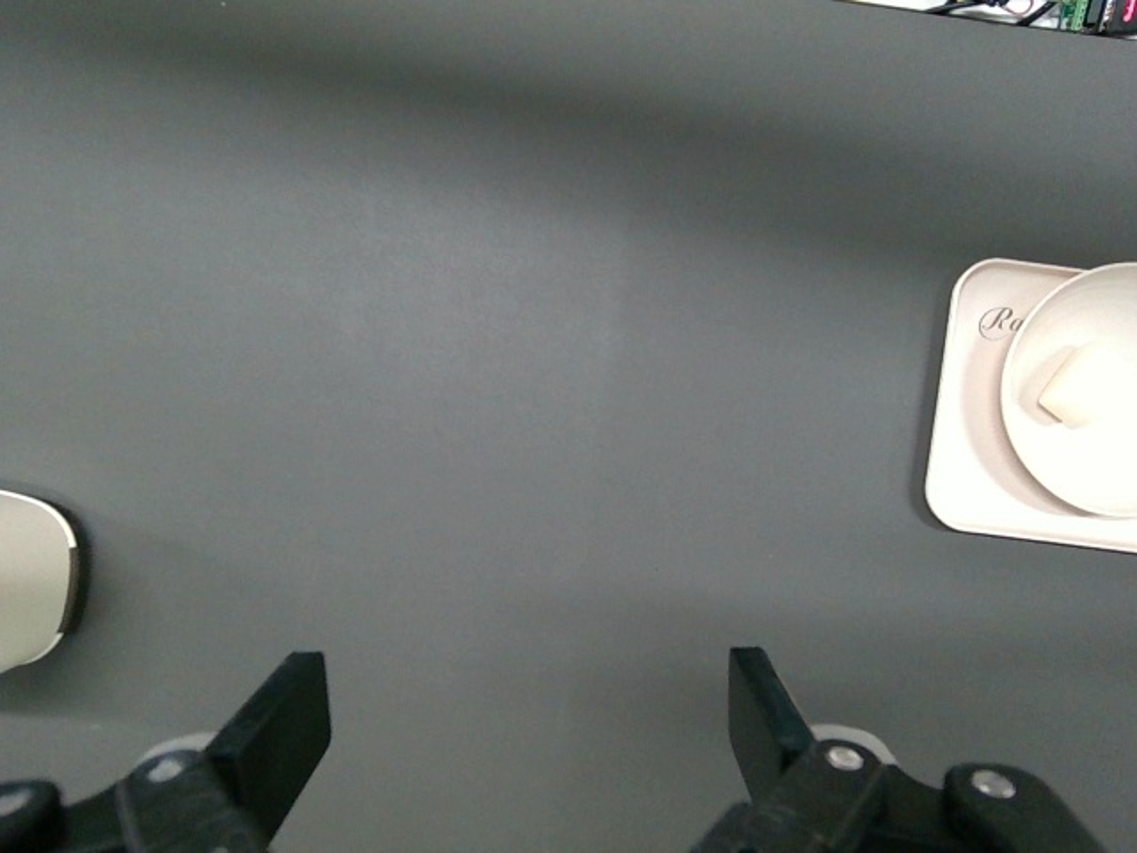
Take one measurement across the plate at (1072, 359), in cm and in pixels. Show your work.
True size ≈ 17.5 cm
Edges: (1068, 283), (1068, 503)
Apparent size = 503 - 283 = 220 px
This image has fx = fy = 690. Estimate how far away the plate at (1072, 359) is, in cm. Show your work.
Distance = focal length · true size / apparent size = 690 · 17.5 / 220 = 54.9 cm
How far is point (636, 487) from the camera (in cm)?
55.5
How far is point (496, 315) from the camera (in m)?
0.55
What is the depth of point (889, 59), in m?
0.55
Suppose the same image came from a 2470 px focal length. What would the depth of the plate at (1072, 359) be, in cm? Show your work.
Distance = focal length · true size / apparent size = 2470 · 17.5 / 220 = 196.5 cm
